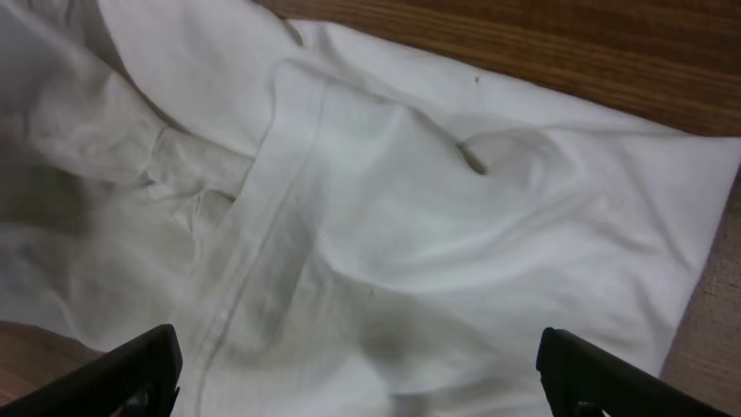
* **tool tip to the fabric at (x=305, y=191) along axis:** 10.3 cm
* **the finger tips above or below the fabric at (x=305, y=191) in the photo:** below
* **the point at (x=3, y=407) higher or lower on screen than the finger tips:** lower
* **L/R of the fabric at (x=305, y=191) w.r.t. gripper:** left
